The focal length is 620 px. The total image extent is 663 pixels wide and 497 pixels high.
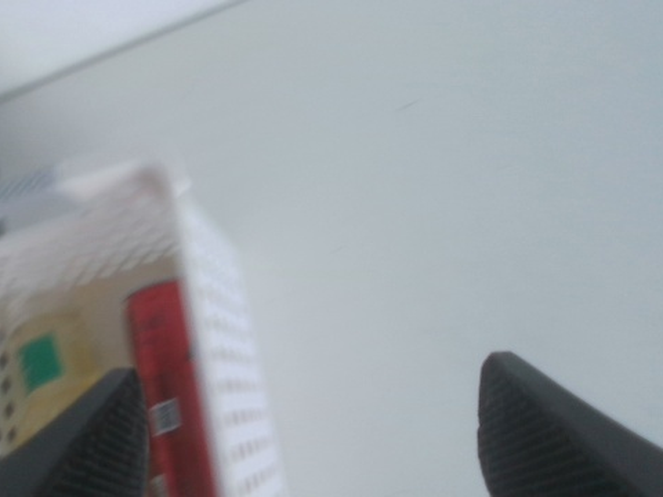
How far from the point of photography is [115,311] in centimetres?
42.2

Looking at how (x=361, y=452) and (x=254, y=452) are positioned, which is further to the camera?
(x=361, y=452)

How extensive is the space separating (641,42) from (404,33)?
149 mm

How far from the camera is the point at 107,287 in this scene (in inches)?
16.81

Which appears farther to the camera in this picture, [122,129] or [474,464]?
[122,129]

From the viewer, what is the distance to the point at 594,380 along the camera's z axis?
14.41 inches

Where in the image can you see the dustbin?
(228,344)

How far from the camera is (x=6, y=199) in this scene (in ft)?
0.957

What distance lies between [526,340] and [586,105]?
15.3cm

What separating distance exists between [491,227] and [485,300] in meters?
0.046

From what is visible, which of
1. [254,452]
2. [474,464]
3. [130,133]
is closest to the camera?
[254,452]

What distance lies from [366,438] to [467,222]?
5.80 inches

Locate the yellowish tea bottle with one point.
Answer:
(49,359)

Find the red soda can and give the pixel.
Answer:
(160, 373)

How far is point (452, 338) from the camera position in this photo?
1.262 ft

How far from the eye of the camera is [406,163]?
41.5 cm

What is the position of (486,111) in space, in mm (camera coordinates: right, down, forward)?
(101, -89, 413)

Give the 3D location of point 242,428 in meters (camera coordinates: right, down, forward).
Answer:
(-0.042, 0.086, 0.296)

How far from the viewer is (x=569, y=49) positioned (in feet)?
1.350

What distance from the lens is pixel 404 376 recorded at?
0.384 metres
